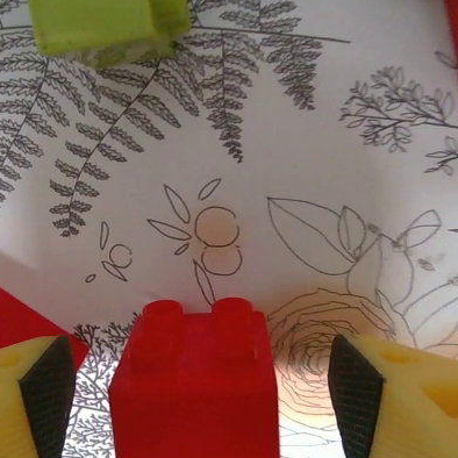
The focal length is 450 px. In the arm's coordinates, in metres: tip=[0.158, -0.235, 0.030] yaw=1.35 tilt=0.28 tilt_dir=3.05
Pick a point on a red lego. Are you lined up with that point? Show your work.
Red lego: at (192, 393)
Where the gripper would land: (200, 357)
Error right in the image ≈ -0.001 m
Error up in the image ≈ 0.001 m
Image right, in the arm's axes = (cos(yaw), sin(yaw)) = (cos(1.35), sin(1.35)) = (0.219, 0.976)
Image up, in the arm's axes = (-sin(yaw), cos(yaw)) = (-0.976, 0.219)
Move = error right * image right + error up * image up = -0.001 * (0.219, 0.976) + 0.001 * (-0.976, 0.219) = (-0.001, -0.001) m
Goal = tip + move = (0.158, -0.235) + (-0.001, -0.001) = (0.157, -0.236) m
Distance to move = sqrt((-0.001)^2 + (-0.001)^2) = 0.001 m
Lined up (within 0.02 m)? 0.001 < 0.02, so yes
